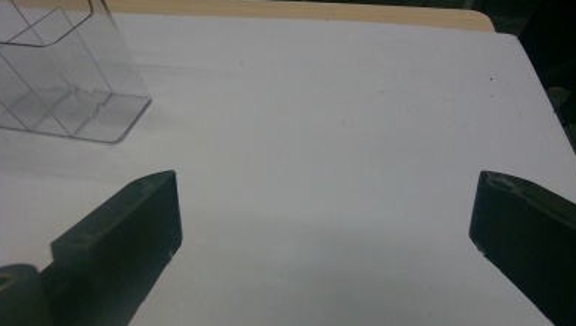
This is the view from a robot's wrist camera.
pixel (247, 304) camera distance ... 6.8in.
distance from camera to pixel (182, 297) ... 7.0in.
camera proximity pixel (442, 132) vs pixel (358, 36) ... Pixel (442, 132).
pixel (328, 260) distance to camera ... 7.3in.
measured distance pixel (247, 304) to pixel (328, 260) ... 2.0in.
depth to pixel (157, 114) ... 10.9in.
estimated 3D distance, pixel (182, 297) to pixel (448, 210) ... 6.6in.
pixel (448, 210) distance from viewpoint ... 7.9in.
